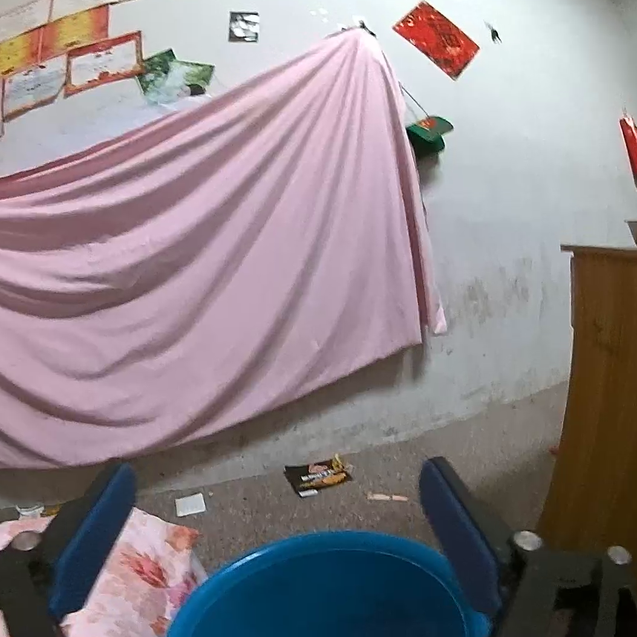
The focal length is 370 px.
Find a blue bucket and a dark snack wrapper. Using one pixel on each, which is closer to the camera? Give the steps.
Blue bucket: at (219, 630), depth ≈ 28.9 cm
Dark snack wrapper: at (319, 476), depth ≈ 120.5 cm
Comparison: 28.9 < 120.5
Closer to the camera: blue bucket
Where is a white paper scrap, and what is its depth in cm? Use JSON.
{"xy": [190, 504], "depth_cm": 115.6}
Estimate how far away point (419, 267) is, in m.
1.080
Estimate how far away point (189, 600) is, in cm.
29.1
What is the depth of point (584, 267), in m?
0.459
